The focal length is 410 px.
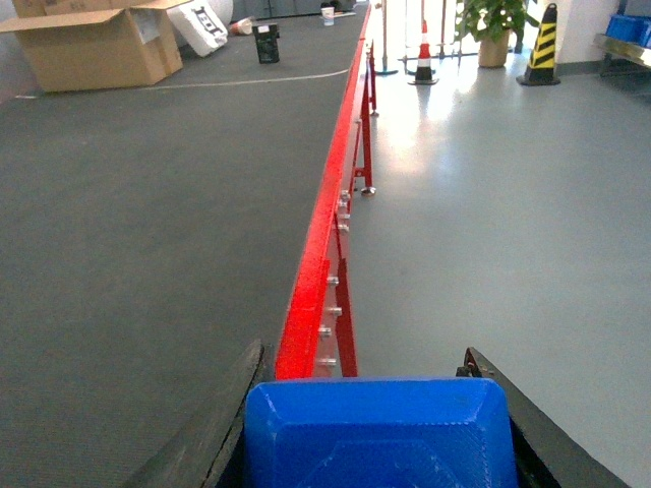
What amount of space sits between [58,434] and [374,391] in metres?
0.419

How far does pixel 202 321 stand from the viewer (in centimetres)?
46.9

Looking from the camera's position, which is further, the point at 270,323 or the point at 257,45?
the point at 257,45

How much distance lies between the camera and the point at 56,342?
0.463m

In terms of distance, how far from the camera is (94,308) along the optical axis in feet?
1.661

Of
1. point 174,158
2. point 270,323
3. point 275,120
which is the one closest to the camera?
point 270,323

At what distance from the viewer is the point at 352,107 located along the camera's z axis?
1.056 m

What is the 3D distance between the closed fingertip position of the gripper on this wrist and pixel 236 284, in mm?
439

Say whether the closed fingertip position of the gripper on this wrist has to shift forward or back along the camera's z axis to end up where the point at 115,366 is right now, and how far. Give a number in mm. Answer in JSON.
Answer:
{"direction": "forward", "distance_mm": 326}

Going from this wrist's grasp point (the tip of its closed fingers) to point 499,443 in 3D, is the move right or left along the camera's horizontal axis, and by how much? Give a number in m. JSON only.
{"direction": "right", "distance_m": 0.018}

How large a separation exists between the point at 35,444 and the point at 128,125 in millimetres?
976

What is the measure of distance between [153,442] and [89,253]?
14.75 inches

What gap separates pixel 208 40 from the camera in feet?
6.057

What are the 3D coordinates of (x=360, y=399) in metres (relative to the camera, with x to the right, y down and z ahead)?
(0.004, 0.023, 0.065)

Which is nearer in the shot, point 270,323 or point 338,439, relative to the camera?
point 338,439

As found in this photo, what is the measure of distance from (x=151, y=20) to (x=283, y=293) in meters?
1.446

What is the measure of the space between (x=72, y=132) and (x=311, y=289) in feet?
3.304

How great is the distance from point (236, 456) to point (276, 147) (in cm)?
87.8

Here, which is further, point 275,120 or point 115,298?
point 275,120

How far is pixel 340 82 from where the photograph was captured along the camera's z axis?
1.264 metres

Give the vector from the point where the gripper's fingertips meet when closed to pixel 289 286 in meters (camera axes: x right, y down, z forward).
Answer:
(-0.063, 0.016, 0.404)

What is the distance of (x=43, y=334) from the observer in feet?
1.557

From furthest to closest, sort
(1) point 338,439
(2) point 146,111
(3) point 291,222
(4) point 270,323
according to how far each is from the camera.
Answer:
1. (2) point 146,111
2. (3) point 291,222
3. (4) point 270,323
4. (1) point 338,439

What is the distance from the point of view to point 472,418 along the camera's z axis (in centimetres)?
6.3

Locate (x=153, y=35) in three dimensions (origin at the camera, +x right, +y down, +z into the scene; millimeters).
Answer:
(-655, -801, 1479)

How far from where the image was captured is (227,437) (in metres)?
0.063

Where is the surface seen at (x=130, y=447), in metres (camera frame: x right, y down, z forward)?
(-0.174, 0.166, 0.351)
